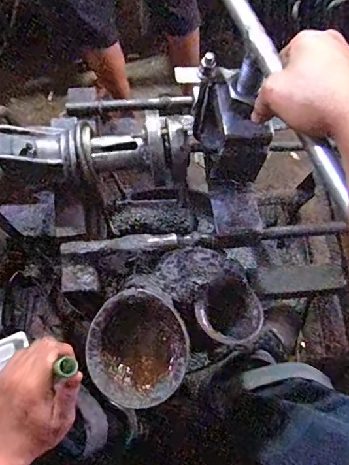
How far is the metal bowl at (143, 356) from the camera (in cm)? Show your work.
Endpoints: (137, 287), (137, 409)
True size ≈ 14.1 cm
Apparent size = 409 − 287 = 122 px
Focal length ≈ 410 px
Depth = focal length × true size ÷ apparent size = 410 × 14.1 ÷ 122 = 47.4 cm
